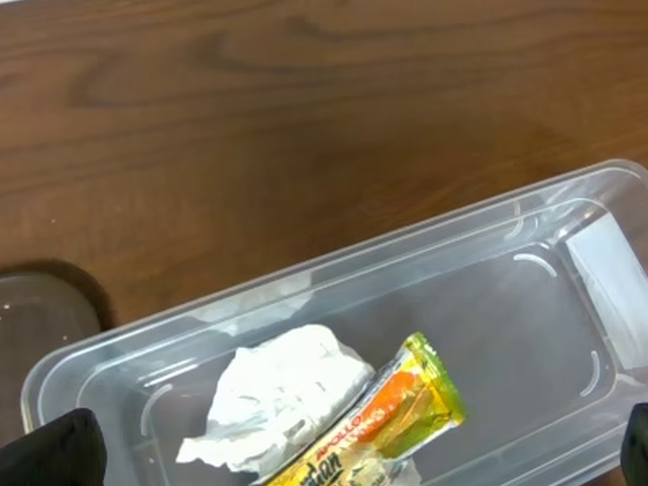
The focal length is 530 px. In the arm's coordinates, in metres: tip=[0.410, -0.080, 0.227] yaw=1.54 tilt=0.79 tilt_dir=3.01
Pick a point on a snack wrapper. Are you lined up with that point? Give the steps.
Snack wrapper: at (410, 407)
Going straight down, the gripper lands at: (316, 455)
Offset right in the image ~ 0.048 m
Offset up in the image ~ 0.024 m
Image right, in the arm's axes = (cos(yaw), sin(yaw)) = (cos(1.54), sin(1.54)) = (0.031, 1.000)
Image up, in the arm's axes = (-sin(yaw), cos(yaw)) = (-1.000, 0.031)
Move = offset right * image right + offset up * image up = 0.048 * (0.031, 1.000) + 0.024 * (-1.000, 0.031) = (-0.023, 0.049) m
Target = tip + move = (0.410, -0.080) + (-0.023, 0.049) = (0.387, -0.031) m
Distance to move = sqrt((-0.023)**2 + 0.049**2) = 0.054 m
Lined up (within 0.02 m)? 0.054 >= 0.02, so no
